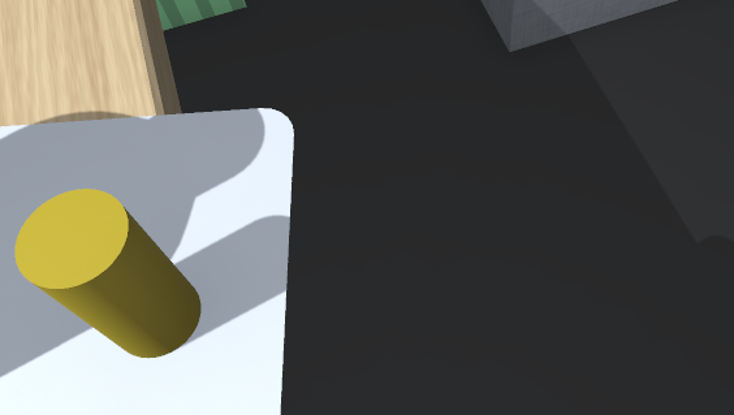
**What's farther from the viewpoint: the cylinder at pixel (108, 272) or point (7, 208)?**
point (7, 208)

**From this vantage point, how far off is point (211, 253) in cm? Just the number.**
19.4

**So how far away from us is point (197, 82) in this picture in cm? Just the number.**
120.6

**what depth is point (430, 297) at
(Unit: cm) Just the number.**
95.6

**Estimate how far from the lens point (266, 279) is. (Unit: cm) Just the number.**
18.8

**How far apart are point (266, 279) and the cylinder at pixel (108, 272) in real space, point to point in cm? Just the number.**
5.1

